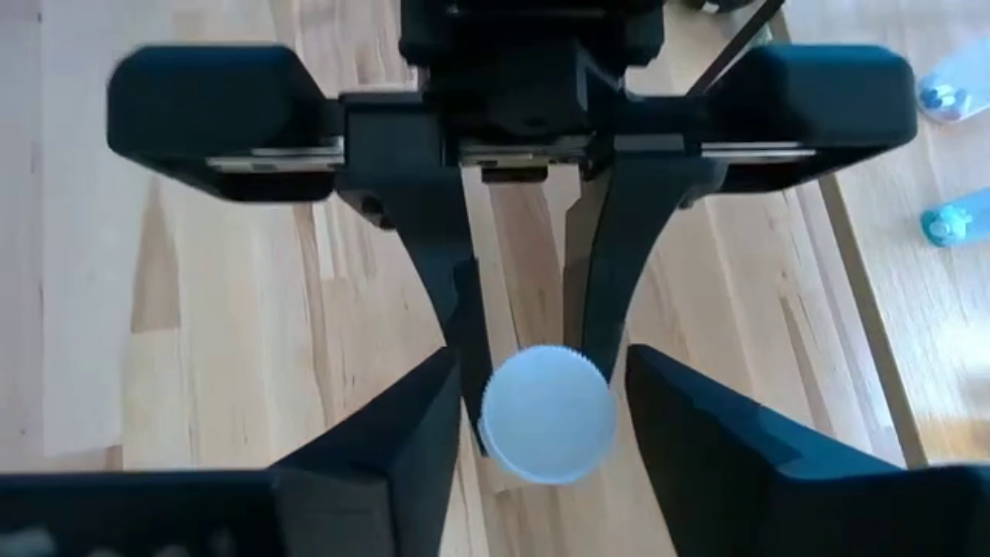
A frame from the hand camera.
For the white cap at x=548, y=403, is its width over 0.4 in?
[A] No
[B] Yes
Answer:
B
